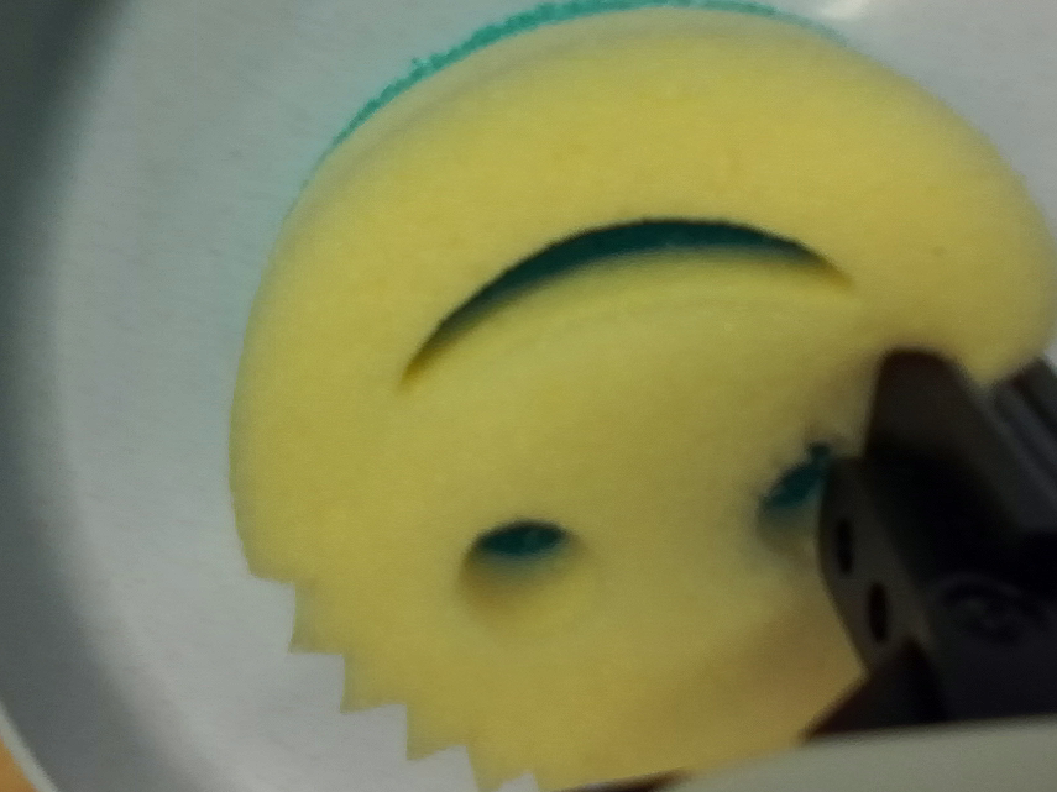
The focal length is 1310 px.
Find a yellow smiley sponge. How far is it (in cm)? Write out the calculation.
Location: (632, 229)
Endpoints: (409, 730), (812, 27)
Apparent size = √((812 - 409)² + (730 - 27)²) = 810 px
True size ≈ 9.9 cm
Distance = focal length × true size / apparent size = 1310 × 9.9 / 810 = 16.0 cm
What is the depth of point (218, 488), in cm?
19.4
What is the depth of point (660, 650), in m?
0.169
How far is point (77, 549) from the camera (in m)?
0.196
